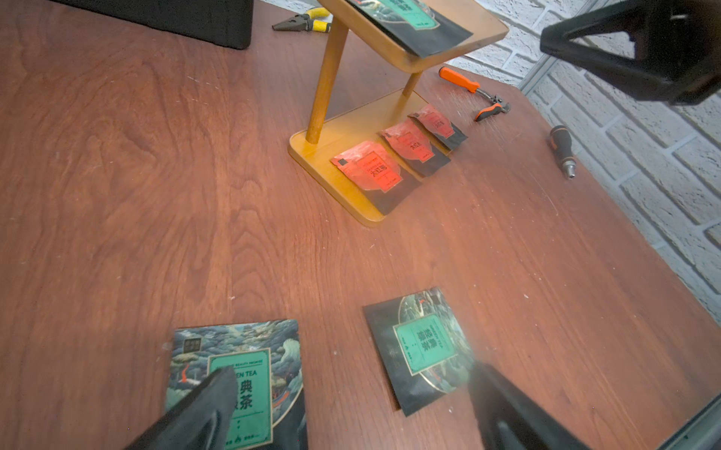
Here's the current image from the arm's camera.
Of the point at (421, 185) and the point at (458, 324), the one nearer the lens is the point at (458, 324).
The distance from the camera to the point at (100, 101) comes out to 240 millimetres.
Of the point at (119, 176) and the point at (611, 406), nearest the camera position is the point at (119, 176).
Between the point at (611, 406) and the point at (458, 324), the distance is 189 millimetres.
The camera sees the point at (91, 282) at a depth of 169 millimetres.
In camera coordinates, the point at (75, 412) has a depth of 137 millimetres.
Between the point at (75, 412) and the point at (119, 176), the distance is 160 millimetres.
